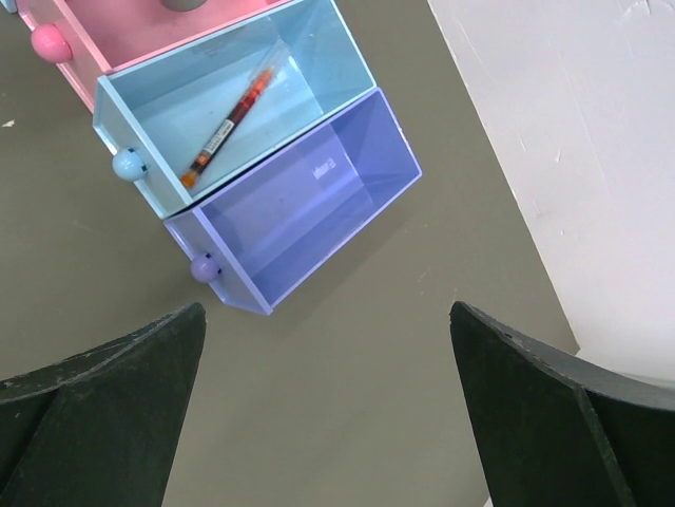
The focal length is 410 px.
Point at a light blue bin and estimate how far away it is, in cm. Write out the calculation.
Pixel: (158, 110)
Opposite edges: (115, 157), (352, 38)
Span in the image = √((352 − 115)² + (157 − 38)²) = 265 px
Real span ≈ 17.6 cm
Distance = focal length × real span ÷ span in the image = 410 × 17.6 ÷ 265 = 27.2 cm
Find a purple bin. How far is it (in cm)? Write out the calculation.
Pixel: (266, 231)
Opposite edges: (198, 279), (408, 146)
Span in the image = √((408 − 198)² + (279 − 146)²) = 249 px
Real span ≈ 18.1 cm
Distance = focal length × real span ÷ span in the image = 410 × 18.1 ÷ 249 = 29.8 cm
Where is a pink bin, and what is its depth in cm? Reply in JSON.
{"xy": [61, 37], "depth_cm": 22.0}
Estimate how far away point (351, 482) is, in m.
0.35
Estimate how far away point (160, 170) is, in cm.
21.6
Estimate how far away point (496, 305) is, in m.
0.47
